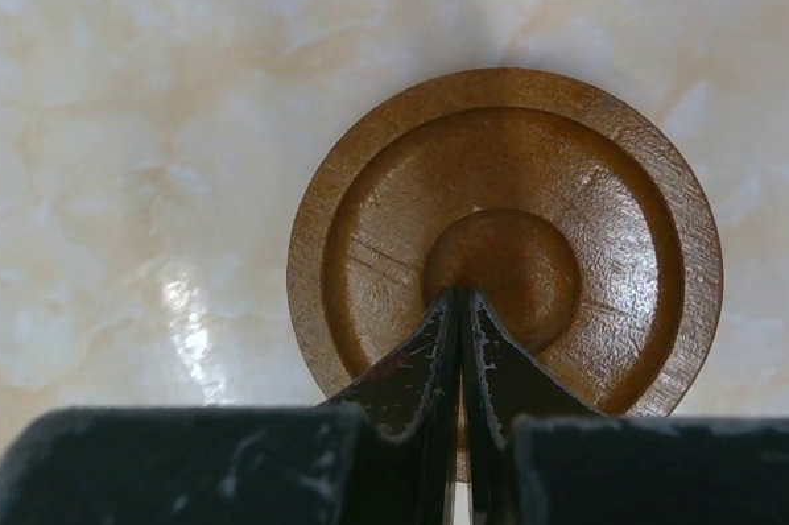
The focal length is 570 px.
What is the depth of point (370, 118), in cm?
14.3
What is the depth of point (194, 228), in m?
0.156
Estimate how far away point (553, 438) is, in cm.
3.2
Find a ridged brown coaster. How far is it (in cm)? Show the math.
Location: (505, 186)
Edge pixels: (295, 223), (720, 251)
Span in pixels = √((720 − 295)² + (251 − 223)²) = 426 px
Real span ≈ 10.8 cm
Distance = focal length × real span / span in pixels = 570 × 10.8 / 426 = 14.5 cm
